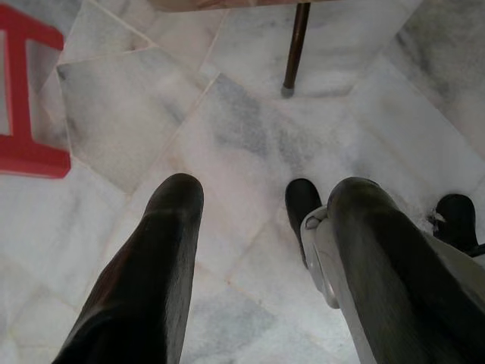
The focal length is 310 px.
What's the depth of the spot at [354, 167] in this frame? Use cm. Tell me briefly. About 62.7 cm.
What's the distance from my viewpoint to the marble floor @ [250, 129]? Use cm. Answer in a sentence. It's roughly 64.4 cm from the lens.
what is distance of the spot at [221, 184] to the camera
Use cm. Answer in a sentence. It's about 65.3 cm away.
